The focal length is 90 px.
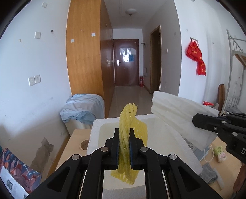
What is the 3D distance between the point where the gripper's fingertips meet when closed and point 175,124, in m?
0.083

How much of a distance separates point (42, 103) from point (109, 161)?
1.129 meters

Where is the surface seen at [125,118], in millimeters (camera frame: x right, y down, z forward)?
(2, 15, 117)

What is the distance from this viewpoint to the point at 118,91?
3306mm

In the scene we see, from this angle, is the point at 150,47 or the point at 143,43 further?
the point at 143,43

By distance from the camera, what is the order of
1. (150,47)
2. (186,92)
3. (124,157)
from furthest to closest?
(150,47) → (186,92) → (124,157)

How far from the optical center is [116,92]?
3195 millimetres

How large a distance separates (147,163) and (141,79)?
3.883 m

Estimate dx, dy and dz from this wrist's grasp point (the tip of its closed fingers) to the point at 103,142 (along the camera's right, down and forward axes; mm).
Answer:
(-40, 36, 44)

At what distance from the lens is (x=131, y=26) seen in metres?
2.646

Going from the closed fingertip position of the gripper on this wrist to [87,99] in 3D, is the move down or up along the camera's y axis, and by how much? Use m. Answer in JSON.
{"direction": "up", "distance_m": 0.145}

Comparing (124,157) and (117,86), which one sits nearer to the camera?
(124,157)

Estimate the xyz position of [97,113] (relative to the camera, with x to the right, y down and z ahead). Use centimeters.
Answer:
(-35.9, 9.1, 126.5)

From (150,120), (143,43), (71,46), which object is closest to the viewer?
(150,120)

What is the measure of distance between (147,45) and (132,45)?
0.790m

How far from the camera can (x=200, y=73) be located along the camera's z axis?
116.1cm

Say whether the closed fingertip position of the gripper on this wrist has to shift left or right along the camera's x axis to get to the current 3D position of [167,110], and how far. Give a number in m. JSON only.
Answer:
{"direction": "right", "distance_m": 0.073}

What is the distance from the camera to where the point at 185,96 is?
4.783 feet

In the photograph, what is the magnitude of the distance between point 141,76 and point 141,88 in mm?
546

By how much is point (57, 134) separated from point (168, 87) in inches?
82.95

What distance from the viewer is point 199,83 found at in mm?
1335

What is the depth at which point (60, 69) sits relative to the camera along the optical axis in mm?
1081

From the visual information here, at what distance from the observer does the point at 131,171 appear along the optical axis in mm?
83

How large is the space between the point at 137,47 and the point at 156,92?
3.948m

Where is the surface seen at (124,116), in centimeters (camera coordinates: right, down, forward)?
(0.1, 1.3, 11.9)

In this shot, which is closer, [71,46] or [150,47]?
[71,46]

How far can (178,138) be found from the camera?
151mm
